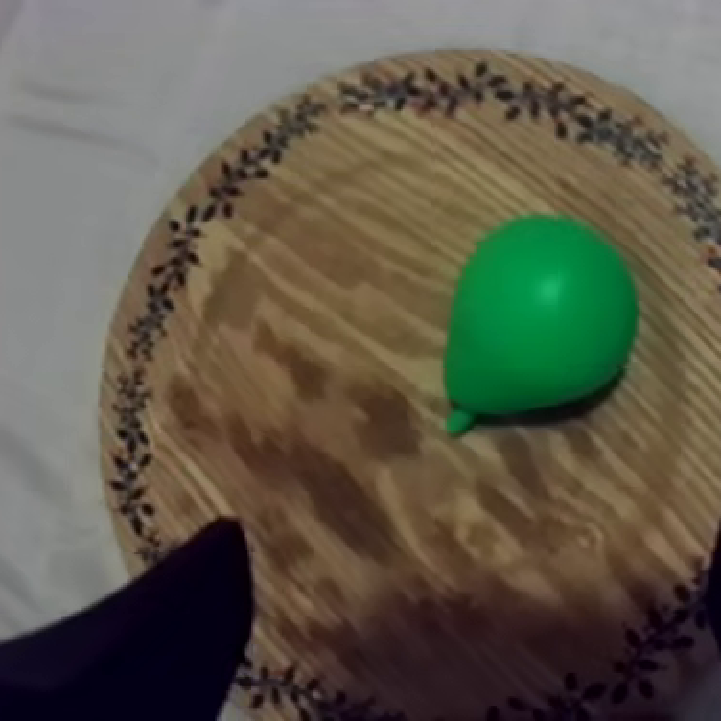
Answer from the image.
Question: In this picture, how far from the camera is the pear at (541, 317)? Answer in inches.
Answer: around 10.1 inches

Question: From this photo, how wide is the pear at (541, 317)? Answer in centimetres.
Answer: around 7.0 centimetres

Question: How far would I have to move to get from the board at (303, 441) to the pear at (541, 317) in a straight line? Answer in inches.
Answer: around 5.3 inches

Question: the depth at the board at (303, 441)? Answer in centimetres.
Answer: around 33.1 centimetres

